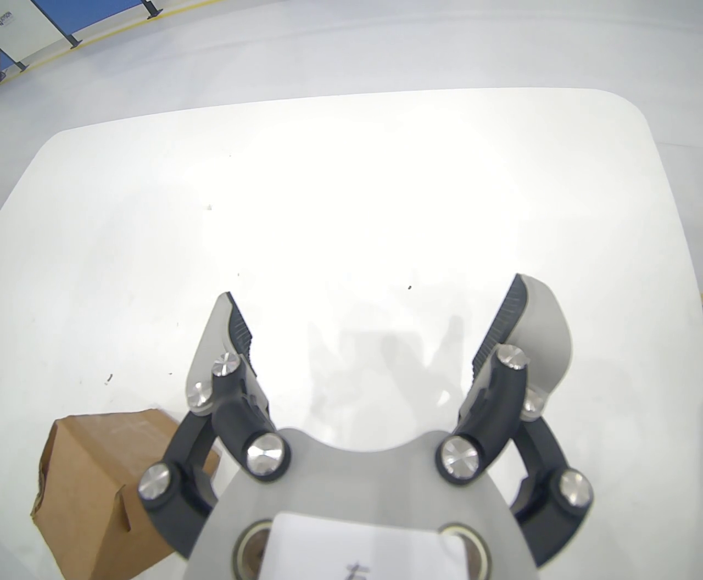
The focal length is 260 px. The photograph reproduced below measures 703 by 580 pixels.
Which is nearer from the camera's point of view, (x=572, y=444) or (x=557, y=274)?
(x=572, y=444)

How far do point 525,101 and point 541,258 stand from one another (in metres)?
0.193

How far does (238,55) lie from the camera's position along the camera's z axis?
1.681 m

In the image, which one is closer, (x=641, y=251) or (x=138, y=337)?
(x=641, y=251)

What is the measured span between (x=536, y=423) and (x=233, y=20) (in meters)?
2.930

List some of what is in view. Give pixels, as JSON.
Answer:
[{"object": "carton", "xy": [94, 468]}]

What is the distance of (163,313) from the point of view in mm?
263

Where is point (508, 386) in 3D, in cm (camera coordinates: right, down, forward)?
(3.9, 3.0, 6.9)

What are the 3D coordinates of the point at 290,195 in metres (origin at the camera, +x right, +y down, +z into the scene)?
(-0.078, -0.089, 0.294)

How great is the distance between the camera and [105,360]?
25.4 cm

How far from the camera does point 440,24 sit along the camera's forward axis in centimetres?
145.9

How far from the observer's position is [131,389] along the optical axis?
0.776 ft

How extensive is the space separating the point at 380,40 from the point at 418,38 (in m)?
0.217

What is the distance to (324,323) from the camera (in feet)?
0.759

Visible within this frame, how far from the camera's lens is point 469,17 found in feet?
4.748

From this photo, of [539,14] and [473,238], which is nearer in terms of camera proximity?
[473,238]

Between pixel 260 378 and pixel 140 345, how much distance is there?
0.474 feet

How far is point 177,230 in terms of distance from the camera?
304mm
